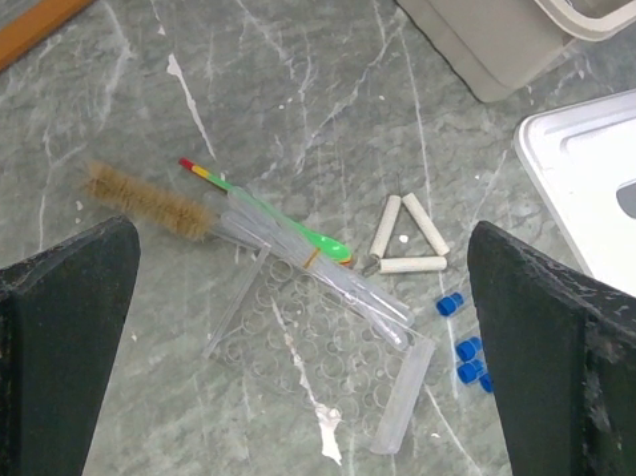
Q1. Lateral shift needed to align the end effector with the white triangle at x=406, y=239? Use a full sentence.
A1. Measured left/right from the fingertips, the white triangle at x=406, y=239 sits 0.069m to the right.

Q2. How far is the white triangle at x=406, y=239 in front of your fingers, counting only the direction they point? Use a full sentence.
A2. Ignoring sideways offset, the white triangle at x=406, y=239 is ahead of the fingertips along the tool axis by 0.159m.

